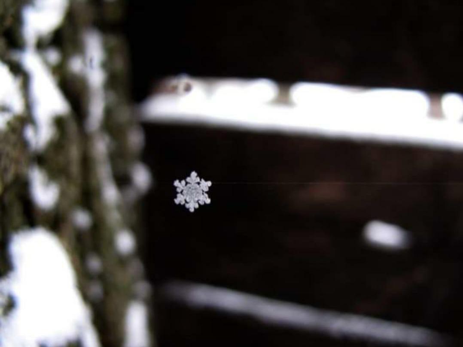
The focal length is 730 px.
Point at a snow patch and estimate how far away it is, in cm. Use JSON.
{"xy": [42, 99], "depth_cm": 35.0}
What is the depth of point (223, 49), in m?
0.462
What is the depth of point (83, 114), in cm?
40.5
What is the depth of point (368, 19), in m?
0.436
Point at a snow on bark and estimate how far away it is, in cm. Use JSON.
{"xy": [42, 189], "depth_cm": 35.1}
